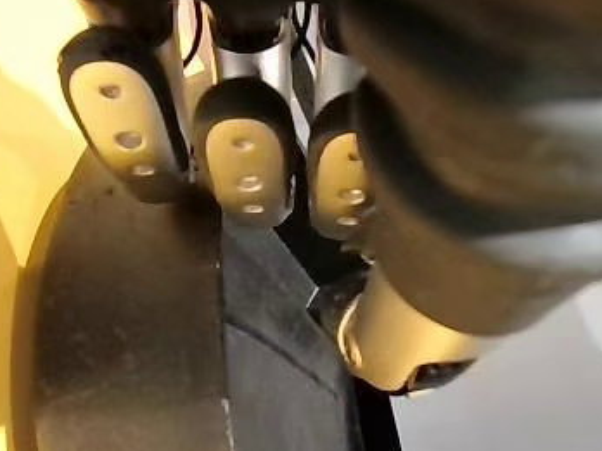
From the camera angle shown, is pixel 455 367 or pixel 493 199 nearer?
pixel 493 199

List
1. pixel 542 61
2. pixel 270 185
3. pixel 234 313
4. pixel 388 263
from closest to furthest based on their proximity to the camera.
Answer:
pixel 542 61 < pixel 388 263 < pixel 270 185 < pixel 234 313

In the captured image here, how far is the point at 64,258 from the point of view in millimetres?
121

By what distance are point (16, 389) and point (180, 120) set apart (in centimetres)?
6.8

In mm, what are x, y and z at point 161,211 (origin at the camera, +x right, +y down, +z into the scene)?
(-33, -3, 121)

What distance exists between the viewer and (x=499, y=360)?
2.397 ft

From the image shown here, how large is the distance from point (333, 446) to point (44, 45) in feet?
0.728

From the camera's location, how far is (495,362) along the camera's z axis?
2.396 ft

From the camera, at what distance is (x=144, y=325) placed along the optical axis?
0.105m

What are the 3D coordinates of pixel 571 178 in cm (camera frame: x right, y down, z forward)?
(2.7, -0.5, 5.3)

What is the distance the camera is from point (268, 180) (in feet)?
0.358

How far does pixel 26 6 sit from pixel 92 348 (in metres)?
0.096

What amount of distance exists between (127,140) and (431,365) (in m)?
0.069

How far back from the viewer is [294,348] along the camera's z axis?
228mm

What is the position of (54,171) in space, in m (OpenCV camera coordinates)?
(-0.065, -0.014, 0.137)

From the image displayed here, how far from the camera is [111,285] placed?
0.370ft

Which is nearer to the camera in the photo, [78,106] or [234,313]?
[78,106]

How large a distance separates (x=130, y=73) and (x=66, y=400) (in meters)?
0.068

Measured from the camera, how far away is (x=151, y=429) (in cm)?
9.8

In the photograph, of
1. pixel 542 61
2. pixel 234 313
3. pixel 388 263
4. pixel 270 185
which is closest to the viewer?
pixel 542 61

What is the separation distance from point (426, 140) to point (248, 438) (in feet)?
0.466

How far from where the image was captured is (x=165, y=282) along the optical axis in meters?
0.110

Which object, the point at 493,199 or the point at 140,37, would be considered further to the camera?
the point at 140,37
